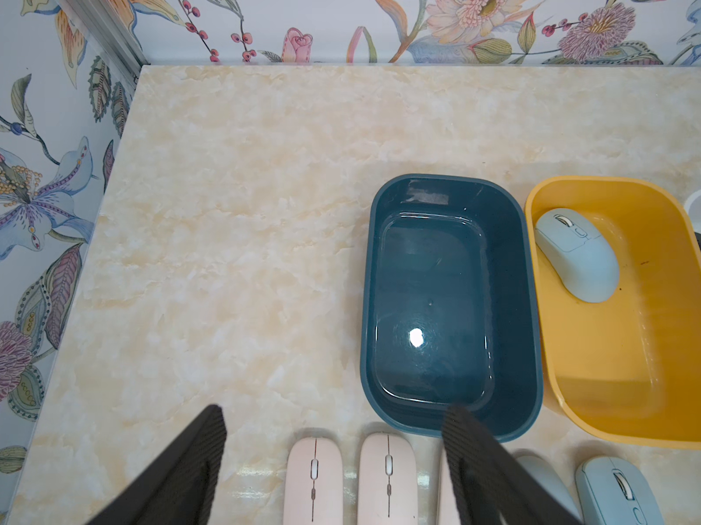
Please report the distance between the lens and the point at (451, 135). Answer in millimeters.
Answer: 430 millimeters
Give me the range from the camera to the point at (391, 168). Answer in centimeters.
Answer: 41.1 centimeters
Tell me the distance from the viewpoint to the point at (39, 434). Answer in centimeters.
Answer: 30.6 centimeters
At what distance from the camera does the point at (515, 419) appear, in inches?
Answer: 10.7 inches
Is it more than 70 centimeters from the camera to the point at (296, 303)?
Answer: no
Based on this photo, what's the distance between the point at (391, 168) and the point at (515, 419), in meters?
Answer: 0.304 meters
